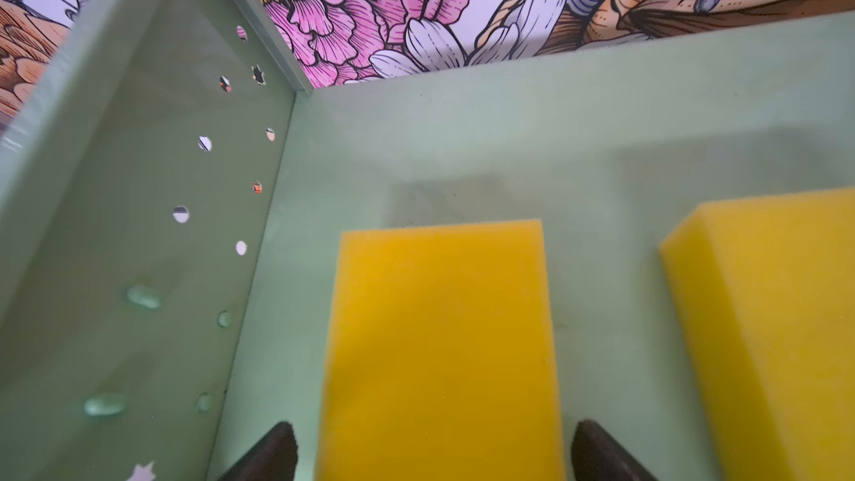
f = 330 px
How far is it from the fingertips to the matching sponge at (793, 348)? 9.4 centimetres
